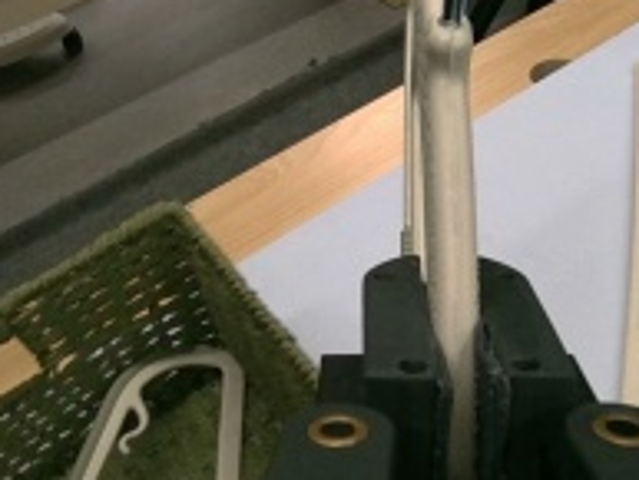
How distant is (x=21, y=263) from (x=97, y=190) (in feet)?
0.709

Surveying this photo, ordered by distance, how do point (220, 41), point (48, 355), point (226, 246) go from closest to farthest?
point (48, 355) < point (226, 246) < point (220, 41)

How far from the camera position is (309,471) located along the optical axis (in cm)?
6.6

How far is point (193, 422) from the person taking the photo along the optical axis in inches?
15.40

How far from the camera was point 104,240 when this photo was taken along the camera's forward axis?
0.334 meters

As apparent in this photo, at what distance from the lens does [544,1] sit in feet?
5.475

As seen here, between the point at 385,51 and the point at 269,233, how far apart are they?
4.227 feet

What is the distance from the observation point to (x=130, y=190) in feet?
4.894

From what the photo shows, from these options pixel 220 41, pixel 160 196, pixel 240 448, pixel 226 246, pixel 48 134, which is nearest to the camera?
pixel 240 448

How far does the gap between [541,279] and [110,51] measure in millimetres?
1661

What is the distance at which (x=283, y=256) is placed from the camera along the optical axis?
478mm

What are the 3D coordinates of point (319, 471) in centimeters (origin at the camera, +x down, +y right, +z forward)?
(2.2, 0.0, 6.6)

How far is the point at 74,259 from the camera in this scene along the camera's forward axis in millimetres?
328

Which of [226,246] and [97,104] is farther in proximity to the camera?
[97,104]

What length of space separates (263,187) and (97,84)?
4.431 feet

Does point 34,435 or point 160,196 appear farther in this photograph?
point 160,196

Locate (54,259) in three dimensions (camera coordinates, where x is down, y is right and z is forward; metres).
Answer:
(0.039, -0.494, 1.379)

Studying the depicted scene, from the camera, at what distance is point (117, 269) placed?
1.129 feet

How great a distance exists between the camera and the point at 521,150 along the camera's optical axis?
1.702ft

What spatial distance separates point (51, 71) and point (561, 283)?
1688 mm

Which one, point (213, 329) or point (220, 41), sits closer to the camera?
point (213, 329)

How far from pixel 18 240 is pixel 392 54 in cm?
91.5

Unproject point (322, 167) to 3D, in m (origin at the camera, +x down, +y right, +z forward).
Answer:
(-0.056, 0.003, 0.564)
